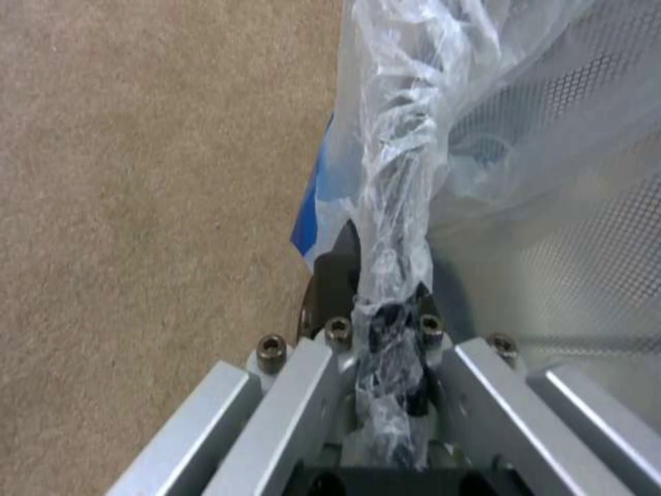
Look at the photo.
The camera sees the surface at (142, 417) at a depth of 32.5 centimeters.
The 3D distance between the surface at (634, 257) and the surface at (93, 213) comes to 46.6 centimeters.
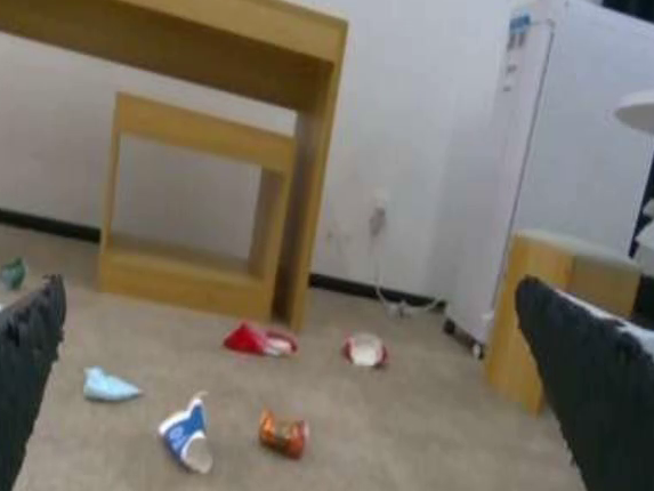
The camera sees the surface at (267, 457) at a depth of 105.2 centimeters.
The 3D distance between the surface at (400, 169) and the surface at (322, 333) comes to 92.1 centimeters.
